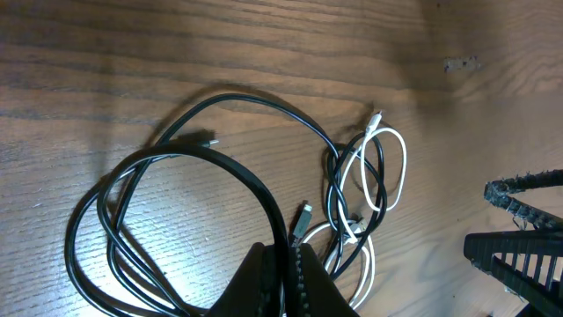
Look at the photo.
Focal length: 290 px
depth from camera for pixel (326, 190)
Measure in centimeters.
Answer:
Around 25.2 centimeters.
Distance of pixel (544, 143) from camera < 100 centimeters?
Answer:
Yes.
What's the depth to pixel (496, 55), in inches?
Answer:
Approximately 15.0 inches.
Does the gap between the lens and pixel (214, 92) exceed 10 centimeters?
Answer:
Yes.
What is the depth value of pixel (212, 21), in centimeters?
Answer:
That's 18.1 centimeters.
